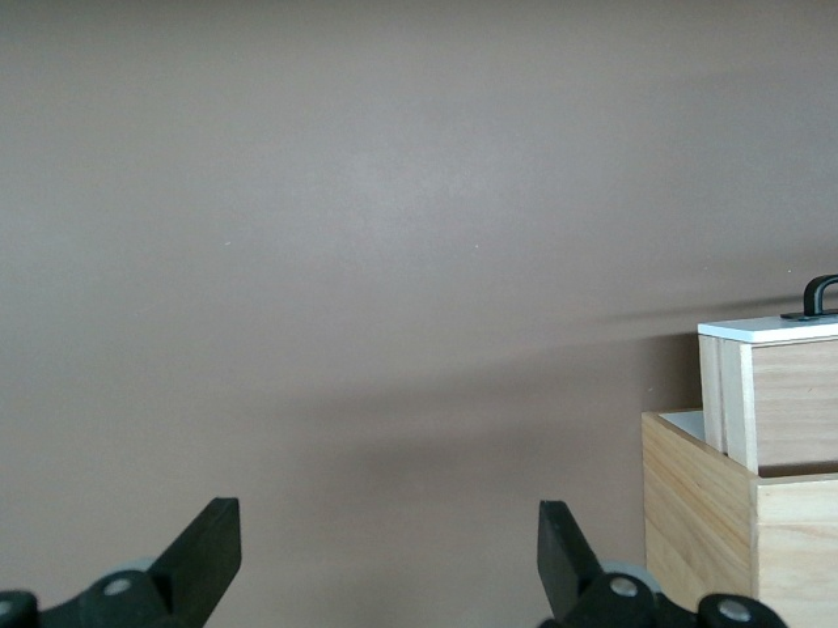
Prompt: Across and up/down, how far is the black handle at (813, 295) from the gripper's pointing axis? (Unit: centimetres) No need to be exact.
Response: 34 to the right, then 6 up

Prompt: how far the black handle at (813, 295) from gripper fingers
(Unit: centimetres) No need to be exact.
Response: 44

